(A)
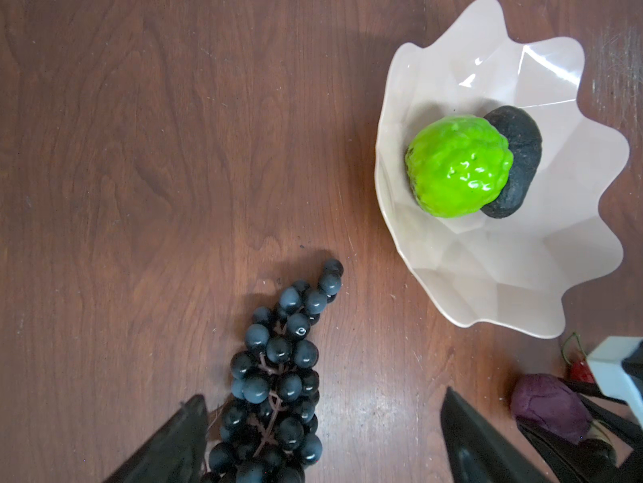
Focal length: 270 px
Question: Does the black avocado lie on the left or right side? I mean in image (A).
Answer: Right.

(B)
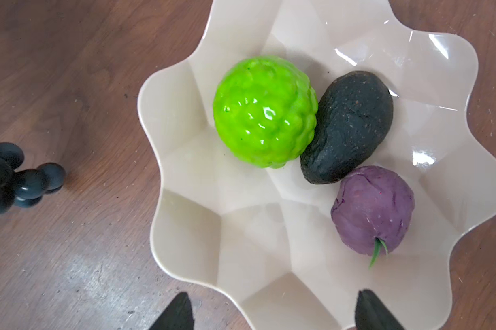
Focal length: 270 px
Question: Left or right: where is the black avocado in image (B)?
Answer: Right.

